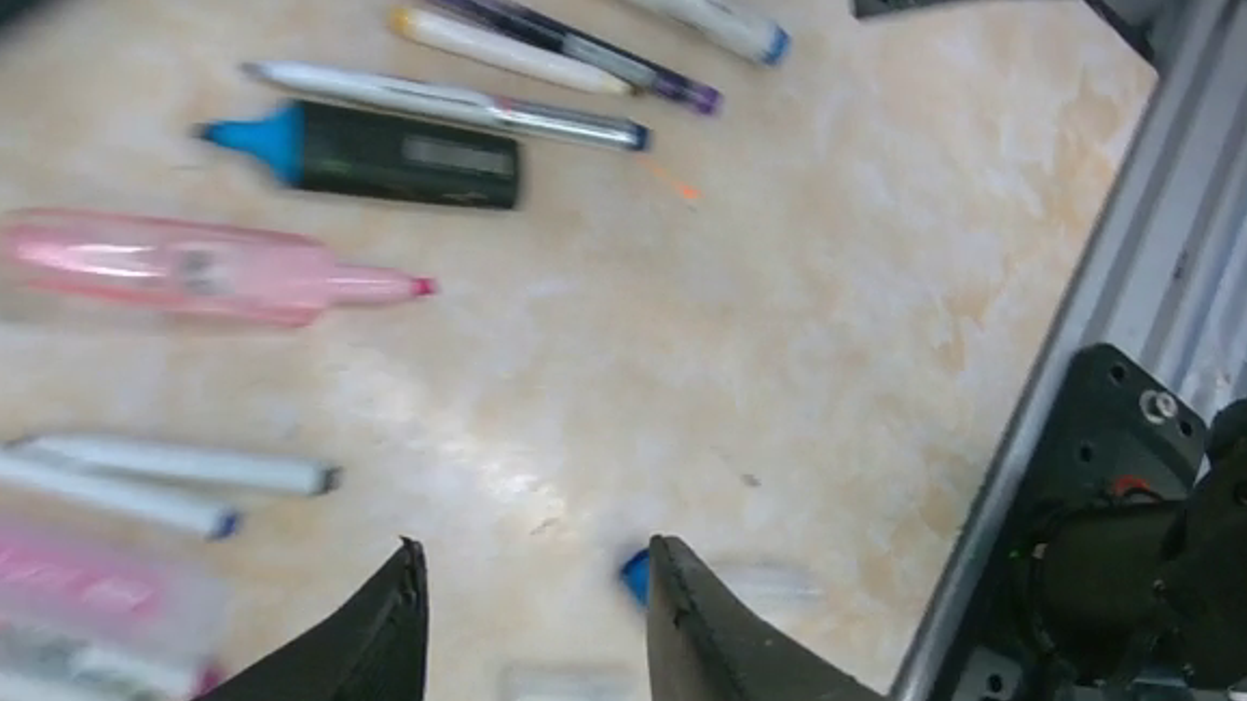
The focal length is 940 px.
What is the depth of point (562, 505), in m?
0.301
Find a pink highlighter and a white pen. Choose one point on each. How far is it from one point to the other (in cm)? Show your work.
Pink highlighter: pixel (156, 268), depth: about 25.0 cm
White pen: pixel (430, 29), depth: about 30.1 cm
Offset in the image plane: about 11.0 cm
Depth offset = 30.1 - 25.0 = 5.1 cm
Straight-line distance = sqrt(offset in the image plane^2 + depth offset^2) = sqrt(11.0^2 + 5.1^2) = 12.1 cm
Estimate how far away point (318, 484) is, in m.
0.270
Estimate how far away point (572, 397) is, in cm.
30.8
